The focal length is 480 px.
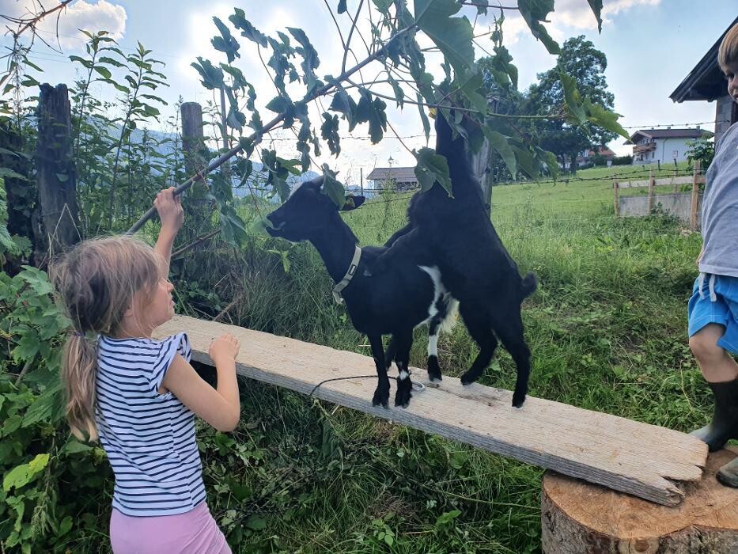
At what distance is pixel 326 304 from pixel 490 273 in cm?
209

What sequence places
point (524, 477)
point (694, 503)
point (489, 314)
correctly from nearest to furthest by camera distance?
point (694, 503)
point (489, 314)
point (524, 477)

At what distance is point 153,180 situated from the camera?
12.3 feet

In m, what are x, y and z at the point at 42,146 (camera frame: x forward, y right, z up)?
(3.02, -2.08, 0.83)

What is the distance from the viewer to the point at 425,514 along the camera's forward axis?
2371mm

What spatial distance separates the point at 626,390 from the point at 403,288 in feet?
6.13

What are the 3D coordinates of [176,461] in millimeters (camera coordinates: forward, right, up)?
(1406, -568, -544)

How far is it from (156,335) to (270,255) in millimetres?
1170

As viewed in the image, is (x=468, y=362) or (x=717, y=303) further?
(x=468, y=362)

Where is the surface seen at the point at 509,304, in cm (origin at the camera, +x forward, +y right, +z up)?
(204, 60, -12)

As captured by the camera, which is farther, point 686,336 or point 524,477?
point 686,336

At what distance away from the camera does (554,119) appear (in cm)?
165

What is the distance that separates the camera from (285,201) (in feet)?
6.97

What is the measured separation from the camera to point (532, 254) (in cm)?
441

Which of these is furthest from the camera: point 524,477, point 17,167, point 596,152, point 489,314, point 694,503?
point 596,152

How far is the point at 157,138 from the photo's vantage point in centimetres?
401

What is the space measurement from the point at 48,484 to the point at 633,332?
369cm

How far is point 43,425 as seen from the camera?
7.51 feet

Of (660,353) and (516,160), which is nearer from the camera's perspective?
(516,160)

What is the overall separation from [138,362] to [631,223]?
645cm

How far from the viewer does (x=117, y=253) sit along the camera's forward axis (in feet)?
4.36

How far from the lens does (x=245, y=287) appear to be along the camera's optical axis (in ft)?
12.6

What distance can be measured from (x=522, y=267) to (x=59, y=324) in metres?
3.42
